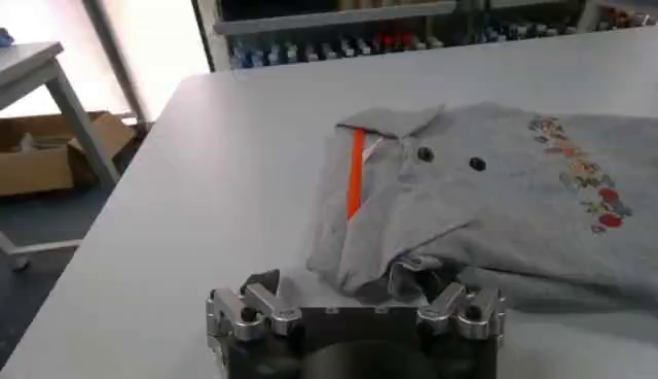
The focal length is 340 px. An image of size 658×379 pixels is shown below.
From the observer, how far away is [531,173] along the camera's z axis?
0.264 meters

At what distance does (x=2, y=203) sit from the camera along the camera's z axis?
160.5 cm

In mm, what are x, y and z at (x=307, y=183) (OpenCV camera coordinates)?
(-21, -9, 319)

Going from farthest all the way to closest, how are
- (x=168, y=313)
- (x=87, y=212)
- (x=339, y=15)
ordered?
(x=87, y=212), (x=339, y=15), (x=168, y=313)

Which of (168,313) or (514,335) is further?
(168,313)

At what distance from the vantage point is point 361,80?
508 millimetres

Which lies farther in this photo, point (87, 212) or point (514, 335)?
point (87, 212)

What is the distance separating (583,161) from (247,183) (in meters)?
0.289

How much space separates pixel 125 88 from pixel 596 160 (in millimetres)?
2157

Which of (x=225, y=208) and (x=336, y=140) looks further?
(x=336, y=140)

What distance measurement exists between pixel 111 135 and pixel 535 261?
2069mm

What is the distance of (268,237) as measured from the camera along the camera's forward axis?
0.268 m

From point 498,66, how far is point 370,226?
43.1cm

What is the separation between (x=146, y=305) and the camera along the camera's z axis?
0.225m

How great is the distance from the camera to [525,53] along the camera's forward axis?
559 millimetres

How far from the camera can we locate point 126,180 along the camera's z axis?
344mm

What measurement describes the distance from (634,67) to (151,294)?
2.191 feet

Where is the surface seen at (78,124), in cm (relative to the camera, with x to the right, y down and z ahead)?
(-71.3, -19.7, 95.3)

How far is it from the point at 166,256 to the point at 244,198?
0.269 ft

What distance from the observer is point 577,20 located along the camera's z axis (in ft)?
4.663

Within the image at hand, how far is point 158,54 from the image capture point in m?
1.809

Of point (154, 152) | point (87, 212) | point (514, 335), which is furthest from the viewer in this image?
point (87, 212)

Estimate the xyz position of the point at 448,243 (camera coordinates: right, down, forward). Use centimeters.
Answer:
(7.4, 3.1, 21.1)
